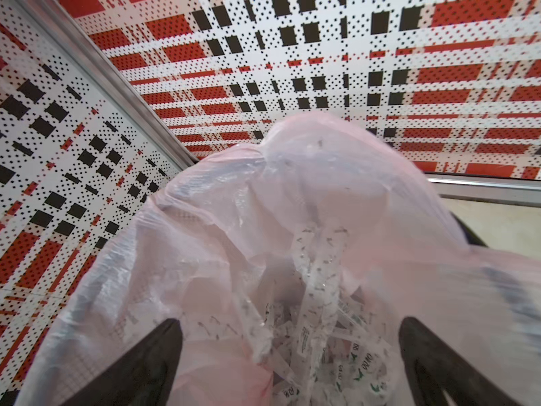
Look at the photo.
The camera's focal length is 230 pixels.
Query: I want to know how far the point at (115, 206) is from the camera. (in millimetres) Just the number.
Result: 472
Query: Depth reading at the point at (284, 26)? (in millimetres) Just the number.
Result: 279
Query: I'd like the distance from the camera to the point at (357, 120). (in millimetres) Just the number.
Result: 370
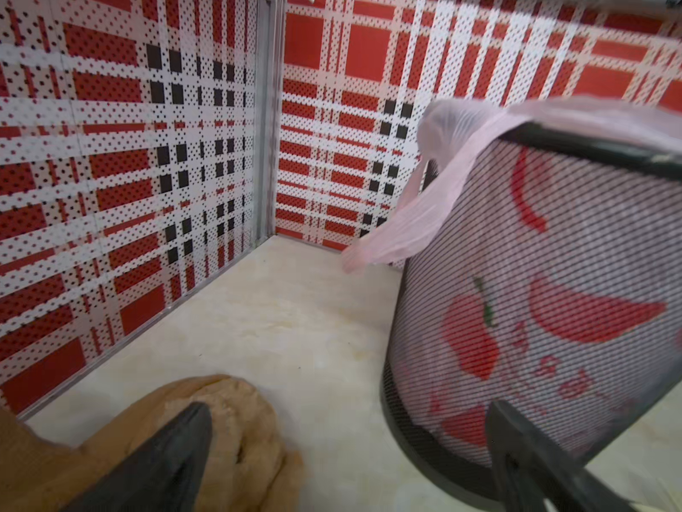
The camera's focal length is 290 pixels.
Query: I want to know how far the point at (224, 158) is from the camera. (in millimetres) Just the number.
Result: 488
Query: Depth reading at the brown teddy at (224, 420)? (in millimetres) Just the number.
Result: 169
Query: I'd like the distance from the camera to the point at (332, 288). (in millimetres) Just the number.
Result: 482
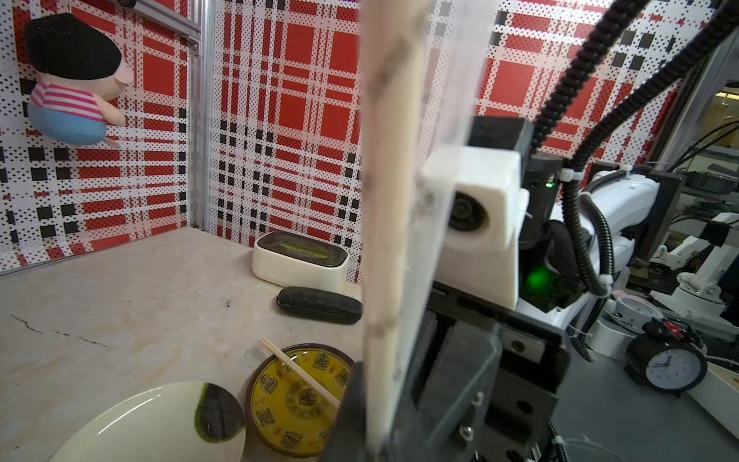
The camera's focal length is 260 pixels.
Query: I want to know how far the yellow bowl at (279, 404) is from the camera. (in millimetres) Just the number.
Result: 317
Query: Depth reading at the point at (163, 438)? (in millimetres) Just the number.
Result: 260
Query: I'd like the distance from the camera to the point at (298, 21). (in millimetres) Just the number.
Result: 587
